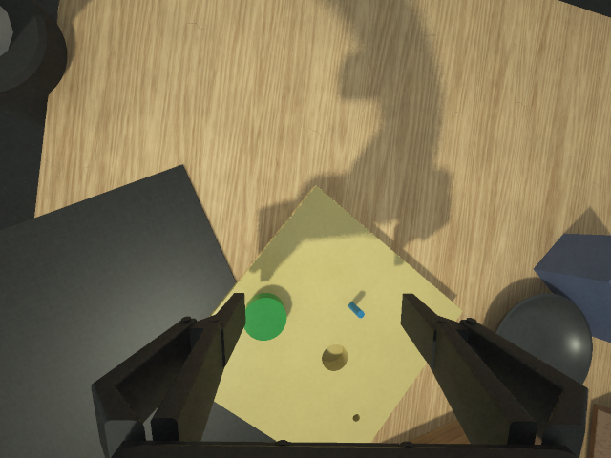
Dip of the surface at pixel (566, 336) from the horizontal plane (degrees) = 36
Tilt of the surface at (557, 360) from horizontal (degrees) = 30
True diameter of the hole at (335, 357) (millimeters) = 25
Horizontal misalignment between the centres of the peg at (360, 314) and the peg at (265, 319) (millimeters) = 78
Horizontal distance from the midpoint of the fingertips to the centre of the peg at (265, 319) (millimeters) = 43
